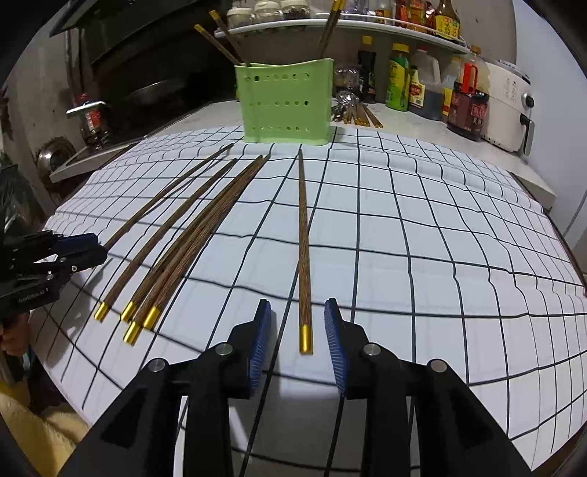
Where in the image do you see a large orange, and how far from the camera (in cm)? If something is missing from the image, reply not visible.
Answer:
not visible
What depth would a depth sensor at the camera report for the surface at (213, 344)?
Answer:
11.7cm.
Find the holder. Give the pixel, then the depth in cm. If something is missing from the image, reply not visible.
Answer:
(288, 103), 27.4cm
